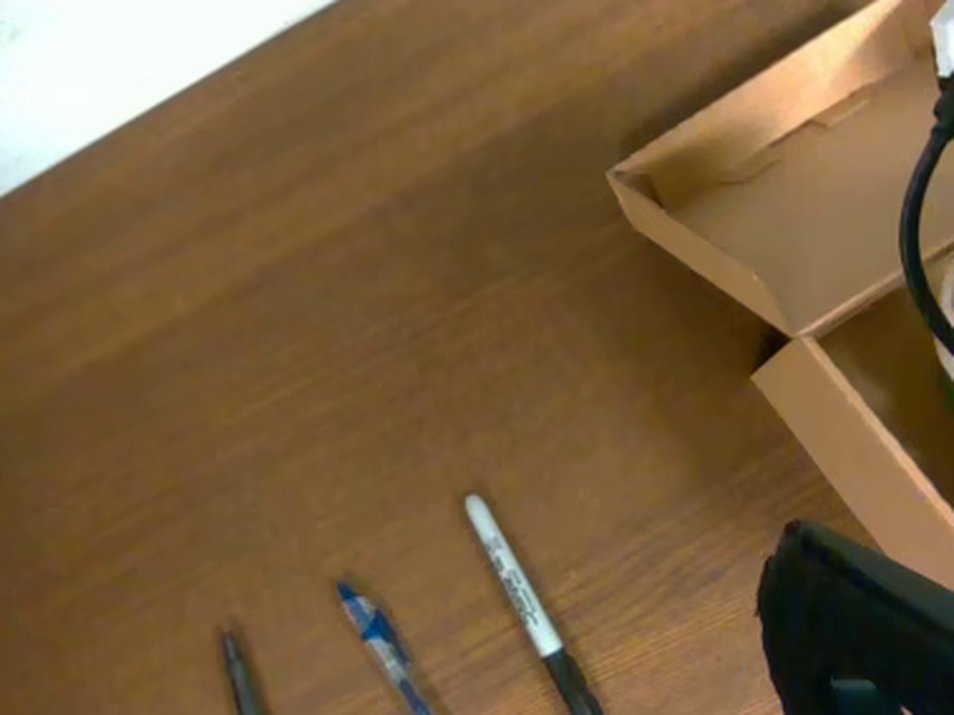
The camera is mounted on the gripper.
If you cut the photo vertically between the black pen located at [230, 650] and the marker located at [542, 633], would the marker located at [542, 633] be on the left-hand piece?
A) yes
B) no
B)
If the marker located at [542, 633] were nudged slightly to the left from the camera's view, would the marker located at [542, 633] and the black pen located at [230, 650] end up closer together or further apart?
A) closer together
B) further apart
A)
